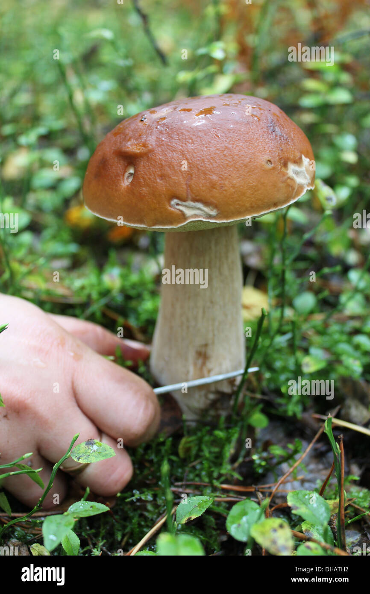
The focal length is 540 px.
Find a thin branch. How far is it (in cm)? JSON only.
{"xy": [341, 492], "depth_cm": 19.0}
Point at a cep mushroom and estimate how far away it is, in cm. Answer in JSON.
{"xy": [204, 208], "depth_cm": 19.1}
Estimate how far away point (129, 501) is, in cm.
23.3
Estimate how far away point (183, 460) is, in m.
0.254
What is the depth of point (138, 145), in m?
0.204
